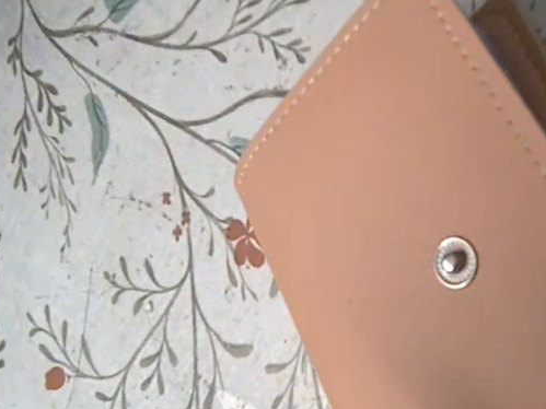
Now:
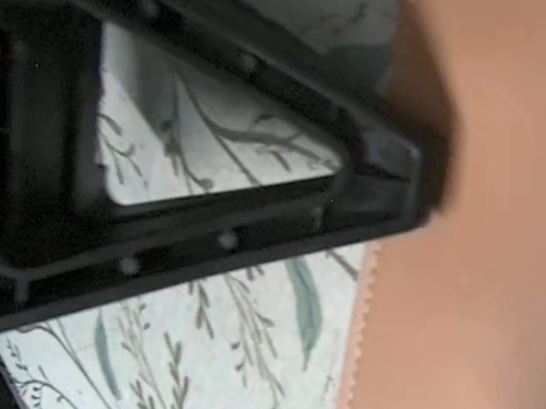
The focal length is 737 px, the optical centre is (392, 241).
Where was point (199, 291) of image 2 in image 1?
[20, 158]
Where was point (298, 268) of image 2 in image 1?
[95, 110]
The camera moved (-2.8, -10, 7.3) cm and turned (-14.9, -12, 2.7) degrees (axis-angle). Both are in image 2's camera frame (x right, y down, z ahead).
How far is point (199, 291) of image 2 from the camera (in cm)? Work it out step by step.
In image 1: (20, 158)
Lens distortion: small, but non-square pixels can throw off triangulation
Depth by eye ≈ 18.4 cm
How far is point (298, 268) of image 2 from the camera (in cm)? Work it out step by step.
In image 1: (95, 110)
Lens distortion: small, but non-square pixels can throw off triangulation
Depth by eye ≈ 15.5 cm
